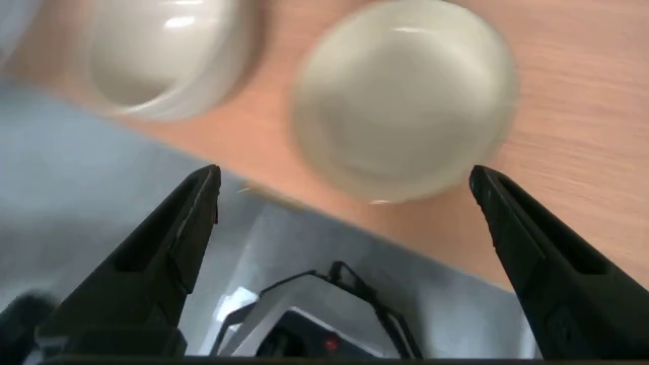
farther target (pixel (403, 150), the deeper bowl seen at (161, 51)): deeper bowl seen at (161, 51)
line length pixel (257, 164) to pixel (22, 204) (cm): 45.3
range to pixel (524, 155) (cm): 20.2
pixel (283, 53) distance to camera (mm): 277
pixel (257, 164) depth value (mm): 271
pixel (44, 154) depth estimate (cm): 48.3
